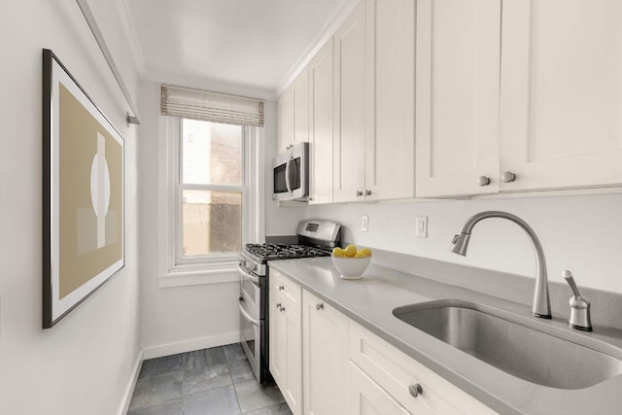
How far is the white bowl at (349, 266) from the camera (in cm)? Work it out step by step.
Endpoints: (331, 258), (371, 259)
Actual size ≈ 20.8 cm
Size in the image = √((371 − 331)² + (259 − 258)²) = 40 px
Focal length ≈ 310 px
Depth = focal length × actual size / size in the image = 310 × 20.8 / 40 = 161.2 cm
